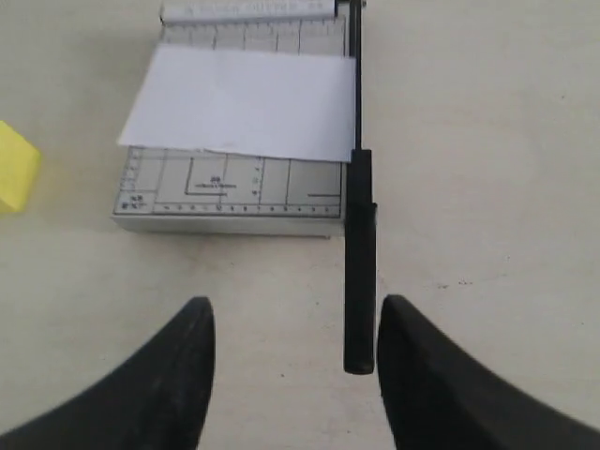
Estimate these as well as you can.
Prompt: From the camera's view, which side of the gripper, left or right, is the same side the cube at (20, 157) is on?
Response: left

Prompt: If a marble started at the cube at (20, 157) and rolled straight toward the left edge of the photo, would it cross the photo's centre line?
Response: no

